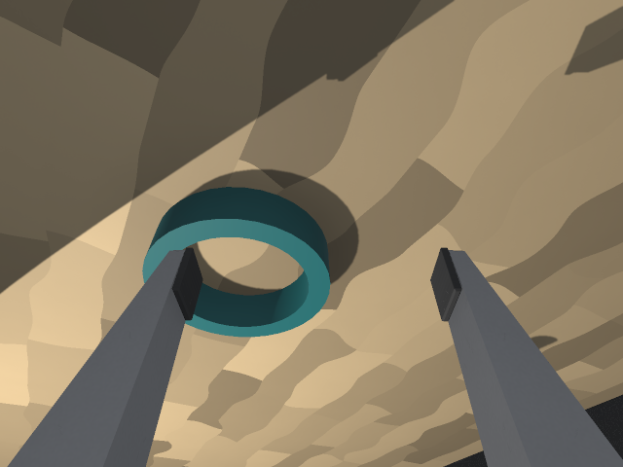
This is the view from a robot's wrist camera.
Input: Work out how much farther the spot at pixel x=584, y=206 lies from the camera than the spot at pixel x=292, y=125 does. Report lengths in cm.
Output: 3.5 cm
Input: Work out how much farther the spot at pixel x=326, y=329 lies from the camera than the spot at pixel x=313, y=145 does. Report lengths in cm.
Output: 10.5 cm
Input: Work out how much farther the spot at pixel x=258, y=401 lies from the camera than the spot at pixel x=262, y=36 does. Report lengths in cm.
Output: 22.0 cm
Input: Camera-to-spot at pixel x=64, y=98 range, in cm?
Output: 15.7 cm
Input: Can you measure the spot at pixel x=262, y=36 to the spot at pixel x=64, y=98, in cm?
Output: 8.7 cm
